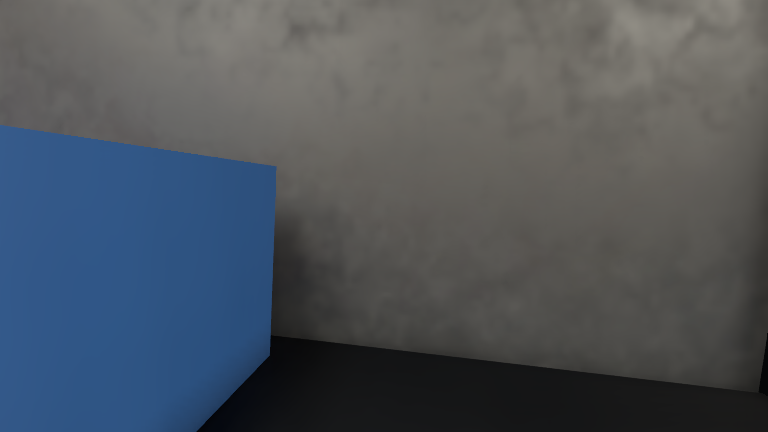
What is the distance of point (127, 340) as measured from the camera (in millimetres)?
187

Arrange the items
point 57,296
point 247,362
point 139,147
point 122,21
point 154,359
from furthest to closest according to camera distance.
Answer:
point 122,21 → point 247,362 → point 154,359 → point 139,147 → point 57,296

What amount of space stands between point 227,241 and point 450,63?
11.01 inches

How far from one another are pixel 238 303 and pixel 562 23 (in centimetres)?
40.6

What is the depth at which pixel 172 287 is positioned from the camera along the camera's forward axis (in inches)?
8.58

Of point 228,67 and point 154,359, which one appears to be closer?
point 154,359

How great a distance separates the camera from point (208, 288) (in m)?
0.255

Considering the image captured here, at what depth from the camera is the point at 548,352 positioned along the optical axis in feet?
1.250

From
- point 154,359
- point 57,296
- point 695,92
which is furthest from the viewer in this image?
point 695,92

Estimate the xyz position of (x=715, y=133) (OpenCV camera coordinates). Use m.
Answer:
(0.323, -0.080, 0.345)

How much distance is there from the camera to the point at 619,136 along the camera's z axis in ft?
1.169

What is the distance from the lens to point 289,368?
345mm

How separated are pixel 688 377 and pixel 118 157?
1.709 feet

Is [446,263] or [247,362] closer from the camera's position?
[247,362]

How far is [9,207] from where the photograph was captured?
0.130 metres

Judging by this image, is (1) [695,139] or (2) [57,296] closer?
(2) [57,296]

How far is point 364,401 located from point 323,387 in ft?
0.135

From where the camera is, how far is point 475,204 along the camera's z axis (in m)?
0.379

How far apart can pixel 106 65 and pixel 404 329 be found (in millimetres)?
468

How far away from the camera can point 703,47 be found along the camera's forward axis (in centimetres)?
34.1

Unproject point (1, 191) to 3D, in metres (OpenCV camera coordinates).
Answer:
(-0.137, -0.009, 0.127)

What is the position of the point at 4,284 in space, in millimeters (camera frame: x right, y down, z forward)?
(-139, 25, 130)

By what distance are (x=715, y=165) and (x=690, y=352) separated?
19.0 cm
